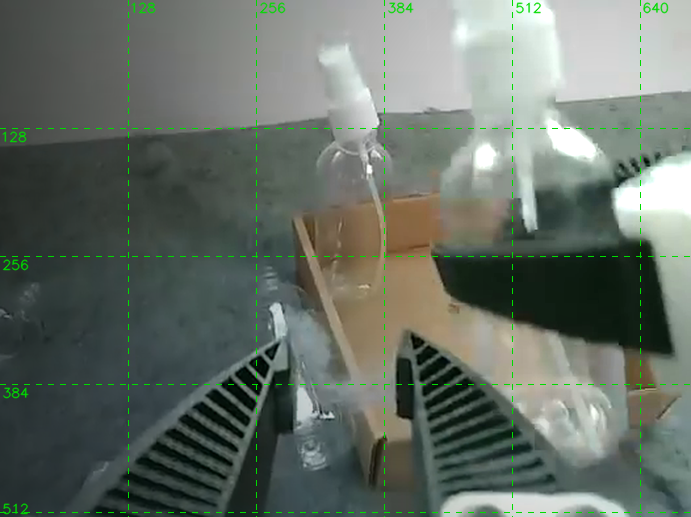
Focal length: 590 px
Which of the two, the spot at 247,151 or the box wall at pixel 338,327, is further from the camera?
spot at 247,151
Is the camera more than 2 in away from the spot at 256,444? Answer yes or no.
yes
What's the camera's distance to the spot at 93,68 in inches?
16.9
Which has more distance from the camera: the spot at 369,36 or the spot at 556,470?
spot at 369,36
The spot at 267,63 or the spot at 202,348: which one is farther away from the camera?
spot at 267,63
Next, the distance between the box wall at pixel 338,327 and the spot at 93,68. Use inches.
11.4
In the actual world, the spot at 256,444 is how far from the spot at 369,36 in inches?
16.2
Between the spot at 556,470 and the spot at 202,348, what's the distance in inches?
10.0
